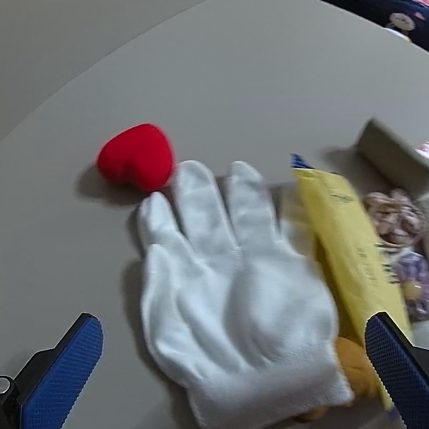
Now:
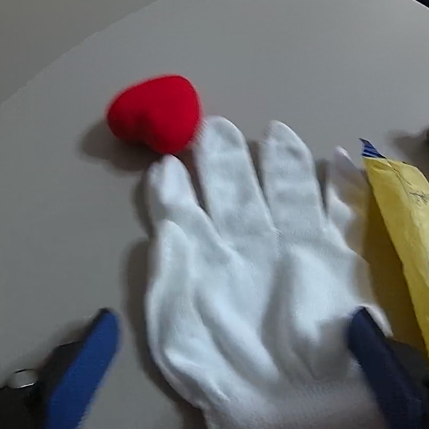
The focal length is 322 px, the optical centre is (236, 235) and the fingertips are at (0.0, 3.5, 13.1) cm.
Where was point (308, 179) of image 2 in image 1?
[264, 205]
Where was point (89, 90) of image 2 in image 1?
[83, 139]
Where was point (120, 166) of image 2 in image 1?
[115, 203]
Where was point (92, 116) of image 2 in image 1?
[84, 162]
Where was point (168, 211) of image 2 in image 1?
[155, 237]
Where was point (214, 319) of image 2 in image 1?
[192, 318]
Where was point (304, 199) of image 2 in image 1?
[261, 221]
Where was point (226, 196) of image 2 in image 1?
[199, 223]
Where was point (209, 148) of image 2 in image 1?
[184, 186]
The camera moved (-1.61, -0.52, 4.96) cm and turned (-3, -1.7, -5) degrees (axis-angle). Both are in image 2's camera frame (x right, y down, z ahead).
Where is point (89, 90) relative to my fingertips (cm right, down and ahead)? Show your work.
Same point in image 1: (83, 139)
Lens distortion: too large to triangulate
Estimated depth ≈ 17.3 cm
Right of the camera ≈ -9.3 cm
Down from the camera ≈ -9.2 cm
From the fingertips = (right, down, depth) - fingertips = (-9.3, -9.2, 17.3) - (0.0, 3.5, 13.1) = (-9.3, -12.7, 4.2) cm
Would the fingertips close on that exact spot? no
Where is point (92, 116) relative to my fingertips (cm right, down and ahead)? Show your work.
Same point in image 1: (84, 162)
Lens distortion: too large to triangulate
Estimated depth ≈ 16.4 cm
Right of the camera ≈ -8.3 cm
Down from the camera ≈ -6.9 cm
From the fingertips = (right, down, depth) - fingertips = (-8.3, -6.9, 16.4) - (0.0, 3.5, 13.1) = (-8.3, -10.4, 3.3) cm
Would the fingertips close on that exact spot? no
